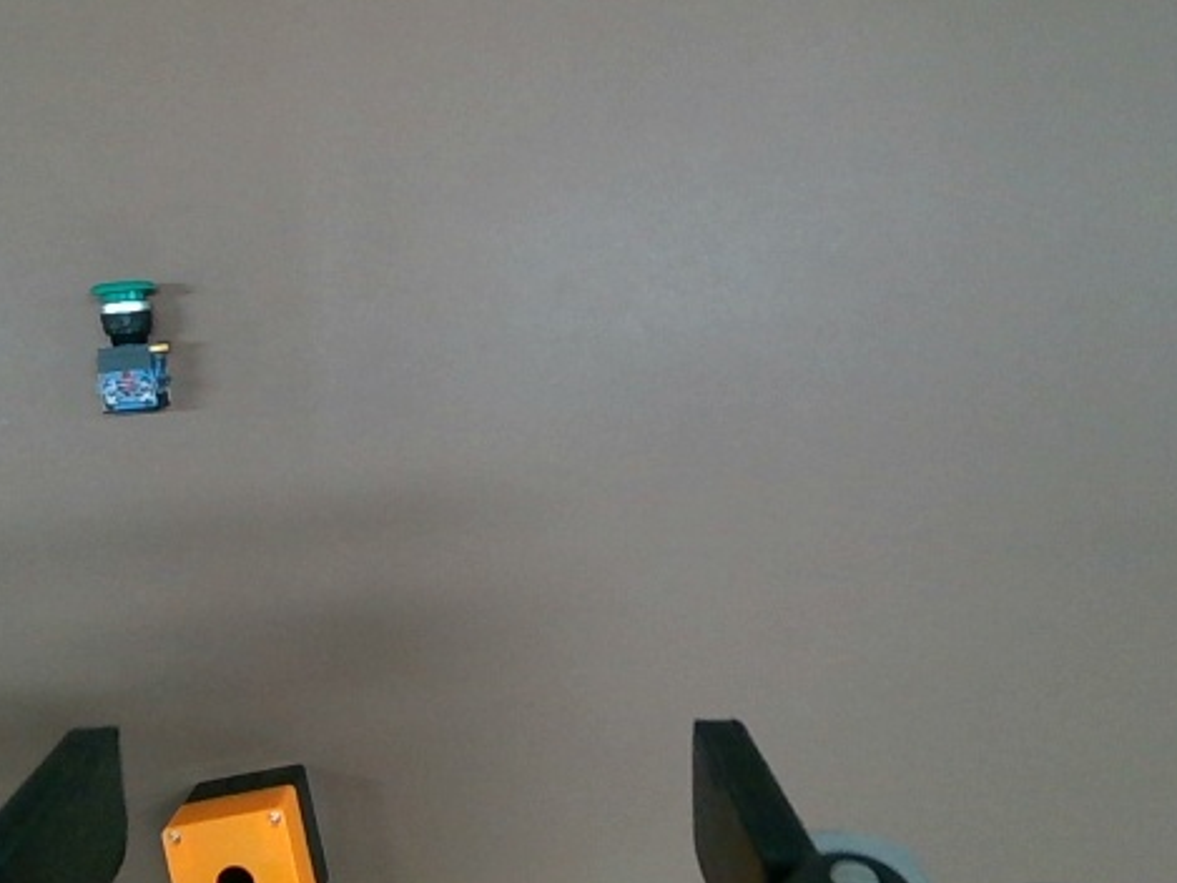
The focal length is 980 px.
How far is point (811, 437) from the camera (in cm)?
59.6
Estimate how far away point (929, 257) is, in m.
0.590
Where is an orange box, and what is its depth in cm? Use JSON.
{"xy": [247, 861], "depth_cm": 55.1}
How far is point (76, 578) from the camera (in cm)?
61.4
